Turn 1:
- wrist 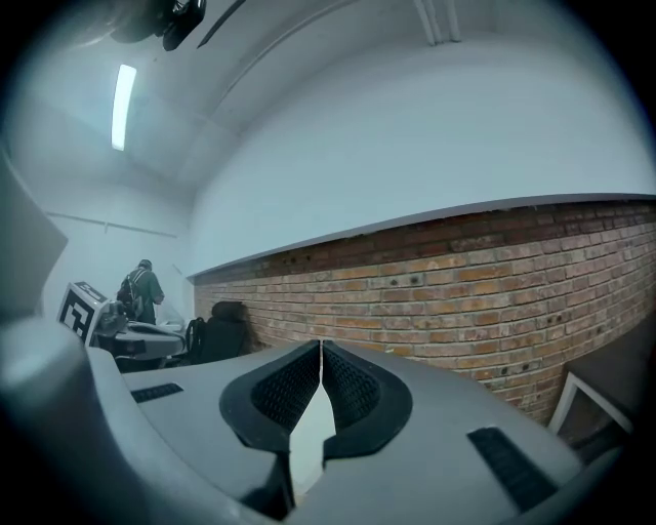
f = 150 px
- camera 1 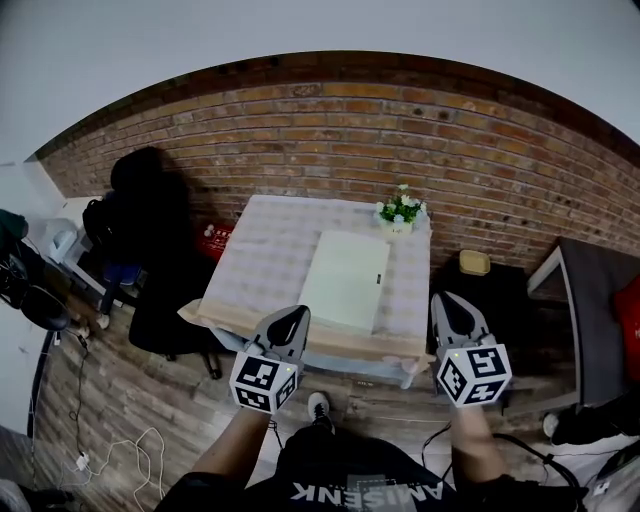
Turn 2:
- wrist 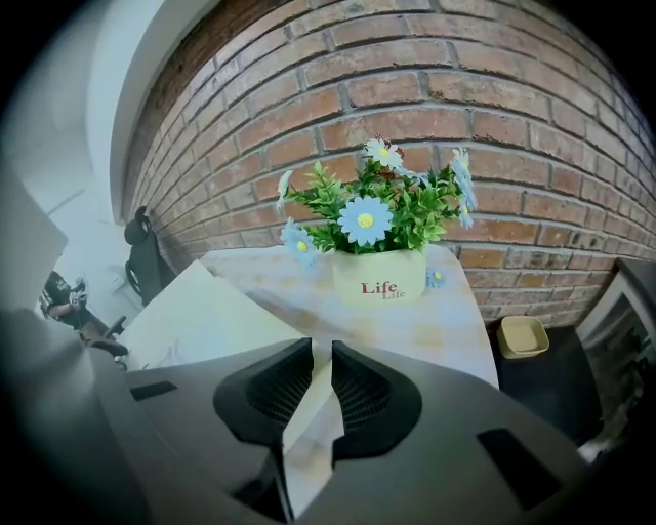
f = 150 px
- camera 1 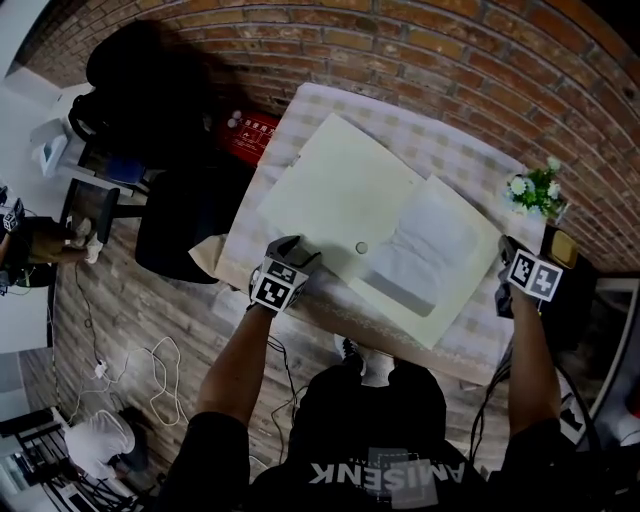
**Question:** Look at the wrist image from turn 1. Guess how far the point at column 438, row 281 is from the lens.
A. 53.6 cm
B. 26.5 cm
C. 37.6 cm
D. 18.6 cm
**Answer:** A. 53.6 cm

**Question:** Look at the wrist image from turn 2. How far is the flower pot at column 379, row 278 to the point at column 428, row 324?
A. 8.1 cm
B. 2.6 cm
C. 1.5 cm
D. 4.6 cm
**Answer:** A. 8.1 cm

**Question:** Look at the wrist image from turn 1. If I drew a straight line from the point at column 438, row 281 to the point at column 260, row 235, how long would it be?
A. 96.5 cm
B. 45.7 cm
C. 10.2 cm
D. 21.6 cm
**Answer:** A. 96.5 cm

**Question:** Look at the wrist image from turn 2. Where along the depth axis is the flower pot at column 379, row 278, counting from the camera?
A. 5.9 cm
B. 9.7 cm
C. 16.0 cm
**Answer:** C. 16.0 cm

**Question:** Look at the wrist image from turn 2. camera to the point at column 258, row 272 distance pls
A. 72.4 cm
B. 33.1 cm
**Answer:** B. 33.1 cm

